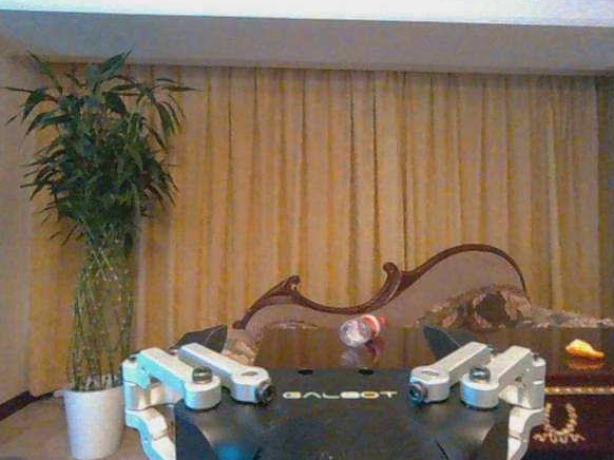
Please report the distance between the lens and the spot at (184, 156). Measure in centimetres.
292.8 centimetres.
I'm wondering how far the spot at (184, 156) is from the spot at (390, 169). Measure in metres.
1.462 metres.
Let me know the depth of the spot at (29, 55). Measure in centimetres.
272.3 centimetres.
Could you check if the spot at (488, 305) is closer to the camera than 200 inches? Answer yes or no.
Yes.
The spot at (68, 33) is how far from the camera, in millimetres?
2392 millimetres.
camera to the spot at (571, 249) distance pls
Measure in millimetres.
3057 millimetres.
